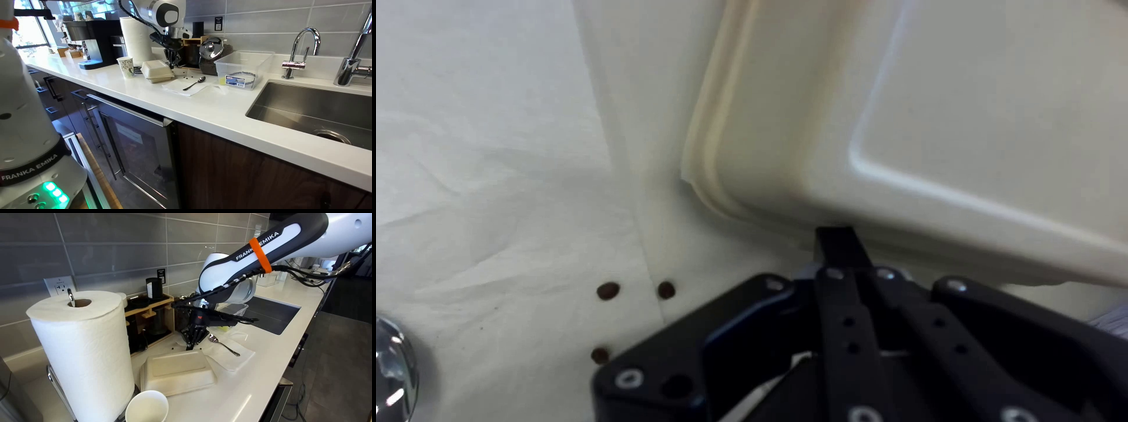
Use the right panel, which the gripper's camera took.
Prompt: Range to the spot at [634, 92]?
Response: about 17.7 cm

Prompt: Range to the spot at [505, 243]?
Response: about 18.3 cm

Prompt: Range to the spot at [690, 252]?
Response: about 21.0 cm

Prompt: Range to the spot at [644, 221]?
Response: about 19.8 cm

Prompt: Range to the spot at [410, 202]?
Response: about 16.7 cm

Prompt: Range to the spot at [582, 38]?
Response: about 16.5 cm

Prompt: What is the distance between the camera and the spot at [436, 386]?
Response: about 19.6 cm

